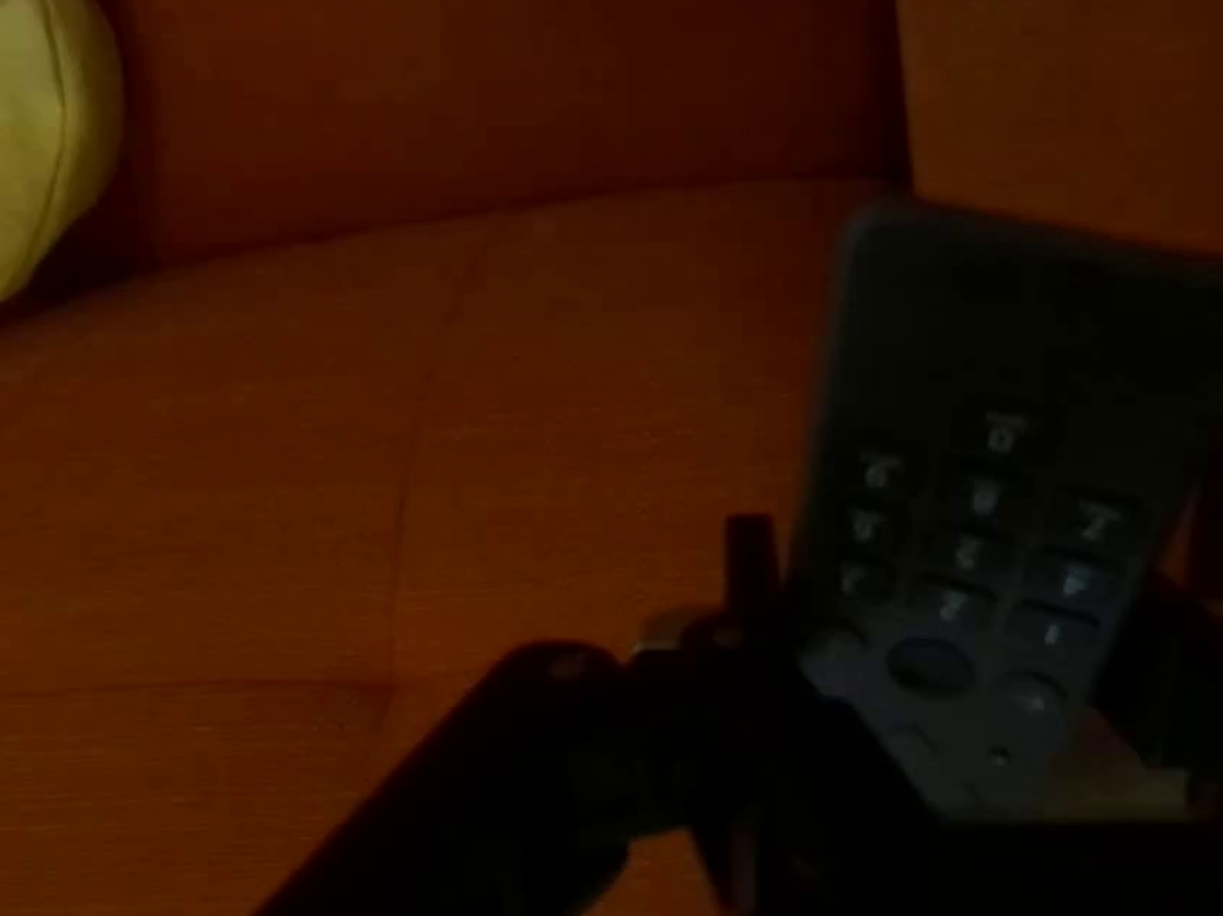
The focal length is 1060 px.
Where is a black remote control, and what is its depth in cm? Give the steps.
Position in the image: (1039, 347)
Edges: (807, 488), (1160, 555)
Size in the image = sqrt((1160 - 807)^2 + (555 - 488)^2) = 359 px
Actual size: about 4.3 cm
Distance from the camera = focal length * actual size / size in the image = 1060 * 4.3 / 359 = 12.7 cm
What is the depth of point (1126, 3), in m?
0.291
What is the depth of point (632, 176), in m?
0.508
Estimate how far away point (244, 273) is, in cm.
50.1
